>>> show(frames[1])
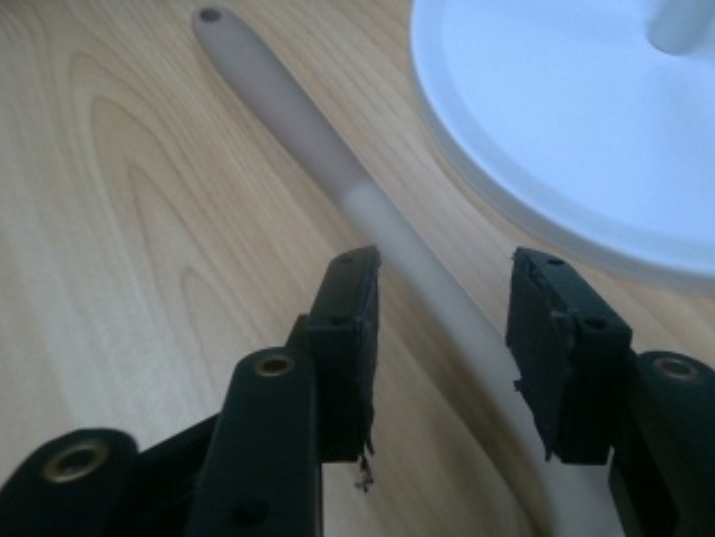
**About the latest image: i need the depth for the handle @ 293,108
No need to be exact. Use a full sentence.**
The handle @ 293,108 appears at a camera distance of 182 mm.

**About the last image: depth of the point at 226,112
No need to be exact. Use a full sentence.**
Relative to the camera, the point at 226,112 sits at a depth of 193 mm.

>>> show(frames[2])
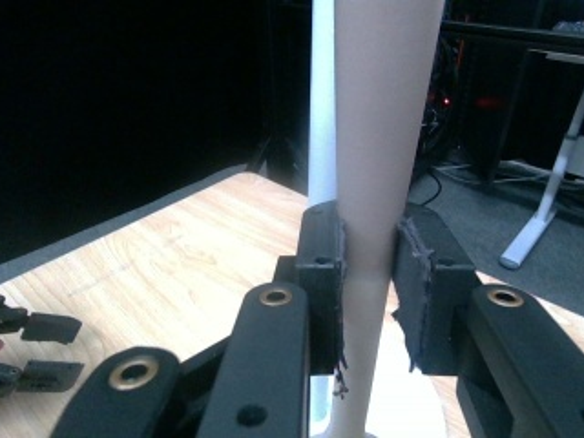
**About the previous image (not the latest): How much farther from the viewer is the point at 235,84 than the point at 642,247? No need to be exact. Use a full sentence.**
The range offset of the point at 235,84 beyond the point at 642,247 is 45 mm.

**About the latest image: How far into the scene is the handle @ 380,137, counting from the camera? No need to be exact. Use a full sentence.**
From where the picture was taken, the handle @ 380,137 is about 76 mm away.

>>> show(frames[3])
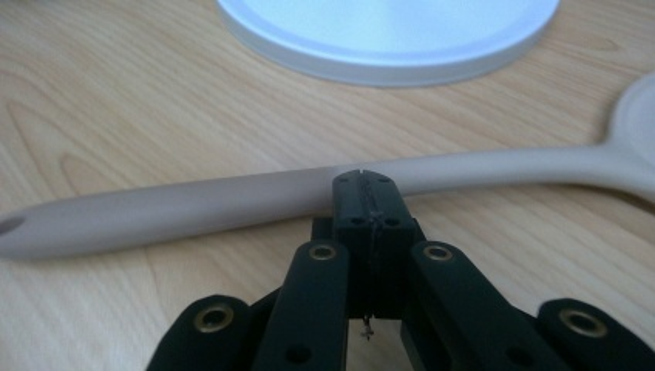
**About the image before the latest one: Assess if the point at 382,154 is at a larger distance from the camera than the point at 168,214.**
no

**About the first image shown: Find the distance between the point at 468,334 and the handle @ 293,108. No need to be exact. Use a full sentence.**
The straight-line distance between the point at 468,334 and the handle @ 293,108 is 104 mm.

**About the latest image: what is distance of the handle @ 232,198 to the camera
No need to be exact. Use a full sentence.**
Along the camera's viewing axis, the handle @ 232,198 is 111 mm out.

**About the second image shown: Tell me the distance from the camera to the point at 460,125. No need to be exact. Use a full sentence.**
Measured from the camera, the point at 460,125 is 1998 mm away.

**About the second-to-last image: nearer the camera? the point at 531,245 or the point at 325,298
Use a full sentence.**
Looking at the point at 531,245 and the point at 325,298, what sits nearer the lens is the point at 325,298.

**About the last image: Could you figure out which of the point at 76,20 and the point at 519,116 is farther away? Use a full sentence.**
Between the point at 76,20 and the point at 519,116, the more distant from the lens is the point at 76,20.

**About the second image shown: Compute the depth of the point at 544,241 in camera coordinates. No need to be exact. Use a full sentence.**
Measured from the camera, the point at 544,241 is 1478 mm away.

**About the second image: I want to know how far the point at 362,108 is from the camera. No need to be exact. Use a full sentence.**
The point at 362,108 sits 73 mm from the camera.

